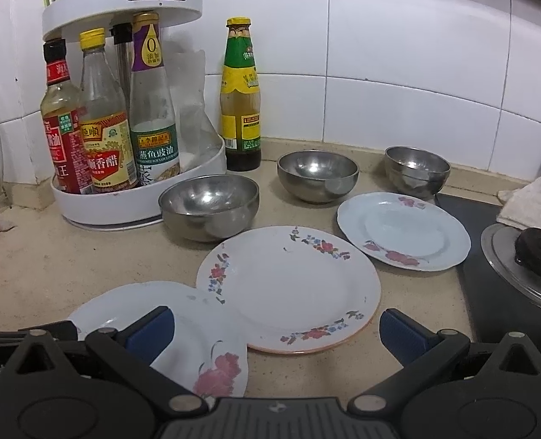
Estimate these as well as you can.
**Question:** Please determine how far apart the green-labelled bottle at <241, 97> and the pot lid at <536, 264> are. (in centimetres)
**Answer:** 48.3 cm

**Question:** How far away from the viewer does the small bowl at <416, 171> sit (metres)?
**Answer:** 0.421 m

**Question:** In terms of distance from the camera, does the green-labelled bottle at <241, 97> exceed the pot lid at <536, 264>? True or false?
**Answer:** true

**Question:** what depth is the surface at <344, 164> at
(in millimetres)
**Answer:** 454 mm

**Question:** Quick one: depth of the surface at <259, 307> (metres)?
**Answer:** 0.266 m

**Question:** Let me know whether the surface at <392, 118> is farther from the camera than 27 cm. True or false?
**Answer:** true

